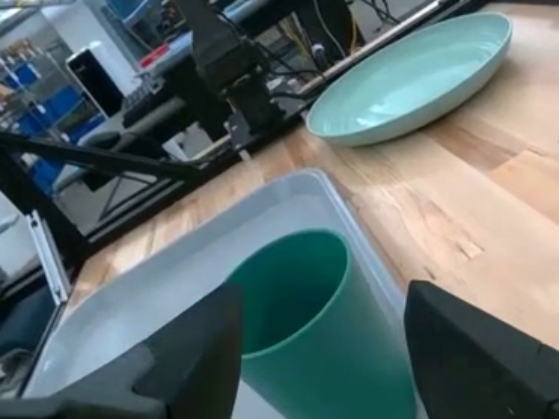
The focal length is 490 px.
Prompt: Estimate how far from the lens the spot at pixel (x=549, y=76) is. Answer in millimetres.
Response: It's roughly 456 millimetres from the lens.

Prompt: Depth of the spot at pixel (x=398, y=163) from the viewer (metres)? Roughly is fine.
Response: Approximately 0.48 metres.

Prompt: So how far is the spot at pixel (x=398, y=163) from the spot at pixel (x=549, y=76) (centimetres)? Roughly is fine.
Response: roughly 16 centimetres

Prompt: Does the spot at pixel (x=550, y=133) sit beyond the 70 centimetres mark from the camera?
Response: no

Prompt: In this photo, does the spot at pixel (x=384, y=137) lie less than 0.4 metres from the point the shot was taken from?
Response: no

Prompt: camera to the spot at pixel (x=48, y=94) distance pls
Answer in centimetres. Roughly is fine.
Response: It's 459 centimetres away.

